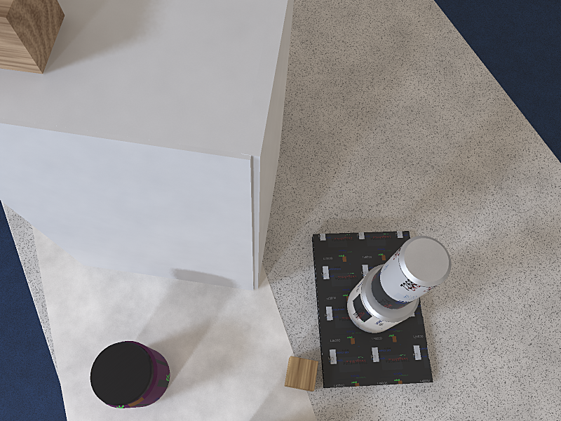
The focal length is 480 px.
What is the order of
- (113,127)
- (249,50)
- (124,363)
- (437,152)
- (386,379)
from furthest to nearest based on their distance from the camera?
(437,152) > (386,379) > (124,363) > (249,50) > (113,127)

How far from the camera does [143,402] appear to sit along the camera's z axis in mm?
582

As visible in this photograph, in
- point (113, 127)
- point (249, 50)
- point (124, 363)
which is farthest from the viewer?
point (124, 363)

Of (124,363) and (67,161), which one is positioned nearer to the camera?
(67,161)

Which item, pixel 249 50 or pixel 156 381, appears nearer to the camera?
pixel 249 50

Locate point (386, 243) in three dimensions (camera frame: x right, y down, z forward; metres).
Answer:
(0.164, 0.051, 0.741)

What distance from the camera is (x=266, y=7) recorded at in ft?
1.236

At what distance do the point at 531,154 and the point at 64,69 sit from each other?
2.497 feet

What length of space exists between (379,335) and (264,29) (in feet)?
1.566

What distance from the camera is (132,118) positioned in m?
0.335

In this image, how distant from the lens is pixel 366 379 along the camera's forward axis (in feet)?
2.186

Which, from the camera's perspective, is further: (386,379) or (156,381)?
(386,379)

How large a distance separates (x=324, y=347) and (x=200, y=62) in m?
0.460

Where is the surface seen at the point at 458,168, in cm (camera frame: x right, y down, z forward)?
(30.0, -7.0, 81.1)

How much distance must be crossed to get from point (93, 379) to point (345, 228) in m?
0.415

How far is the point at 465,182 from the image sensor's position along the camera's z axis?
80.2cm

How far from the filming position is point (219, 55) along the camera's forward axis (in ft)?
1.173

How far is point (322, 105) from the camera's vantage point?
2.770 ft

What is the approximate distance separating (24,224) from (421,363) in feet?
2.062

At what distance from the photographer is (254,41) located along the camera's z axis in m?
0.364

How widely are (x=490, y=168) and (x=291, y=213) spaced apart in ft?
1.149

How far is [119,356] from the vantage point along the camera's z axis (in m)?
0.565

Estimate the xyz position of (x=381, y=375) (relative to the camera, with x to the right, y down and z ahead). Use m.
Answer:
(0.140, 0.229, 0.669)
